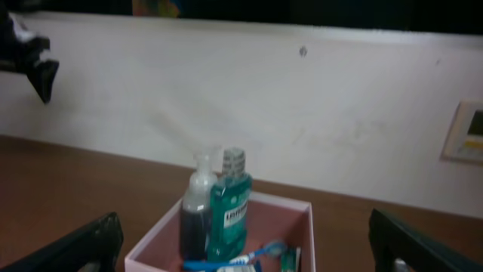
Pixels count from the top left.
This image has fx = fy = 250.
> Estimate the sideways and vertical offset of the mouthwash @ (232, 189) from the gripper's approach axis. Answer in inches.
To center the mouthwash @ (232, 189) on the tool axis, the gripper moves 0.4 inches left and 5.3 inches down.
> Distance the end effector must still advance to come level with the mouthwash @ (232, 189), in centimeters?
20.1 centimeters more.
